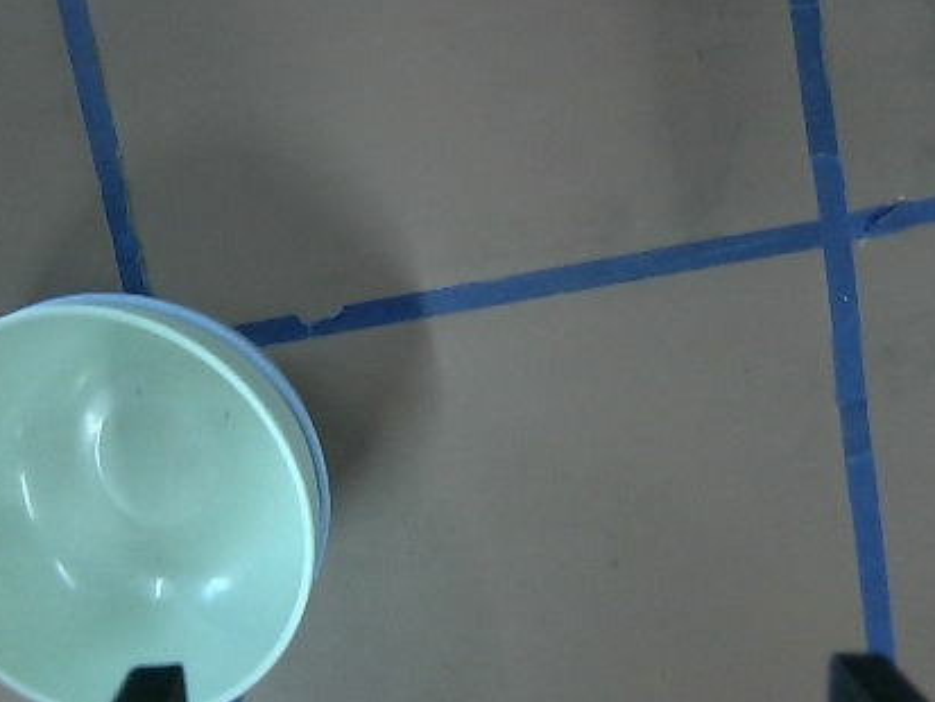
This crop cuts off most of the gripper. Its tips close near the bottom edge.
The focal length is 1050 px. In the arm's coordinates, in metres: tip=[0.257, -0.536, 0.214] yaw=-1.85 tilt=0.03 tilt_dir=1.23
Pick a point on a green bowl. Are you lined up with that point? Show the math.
Green bowl: pixel (114, 478)
Going straight down, the gripper lands at: (475, 396)
Offset right in the picture ~ -0.130 m
Offset up in the picture ~ -0.026 m
Picture right, in the arm's axes = (cos(yaw), sin(yaw)) = (cos(-1.85), sin(-1.85)) = (-0.276, -0.961)
Picture up, in the arm's axes = (-sin(yaw), cos(yaw)) = (0.961, -0.276)
Move = offset right * picture right + offset up * picture up = -0.130 * (-0.276, -0.961) + (-0.026) * (0.961, -0.276) = (0.011, 0.132) m
Target = tip + move = (0.257, -0.536) + (0.011, 0.132) = (0.268, -0.404) m
Length of the move = sqrt(0.011**2 + 0.132**2) = 0.132 m
Lined up (within 0.02 m)? 0.132 >= 0.02, so no
